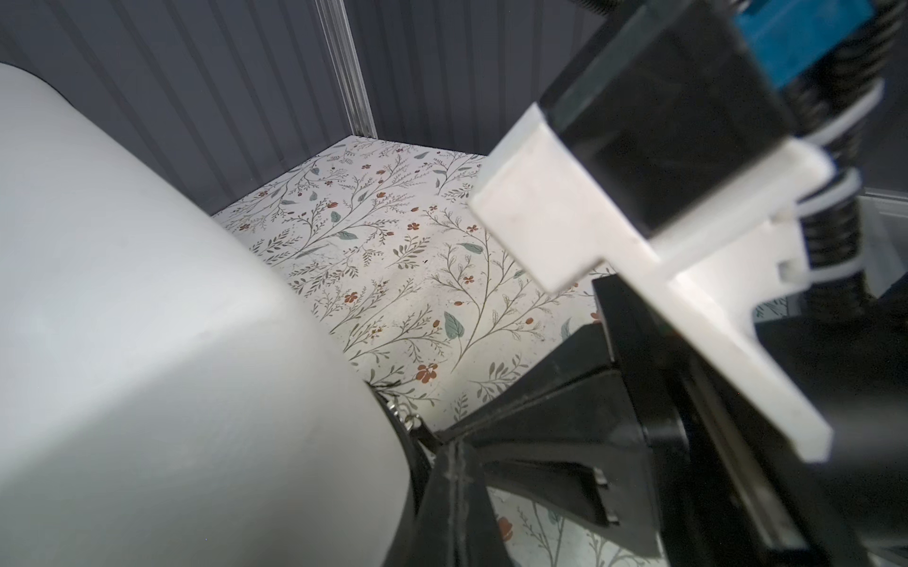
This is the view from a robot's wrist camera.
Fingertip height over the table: 13 centimeters
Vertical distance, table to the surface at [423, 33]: 15 centimeters
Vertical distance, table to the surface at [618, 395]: 15 centimeters
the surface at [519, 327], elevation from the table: 0 centimeters
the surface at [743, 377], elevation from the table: 17 centimeters
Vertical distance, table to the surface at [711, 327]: 18 centimeters
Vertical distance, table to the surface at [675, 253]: 20 centimeters
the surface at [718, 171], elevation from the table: 21 centimeters
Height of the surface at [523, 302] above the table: 0 centimeters
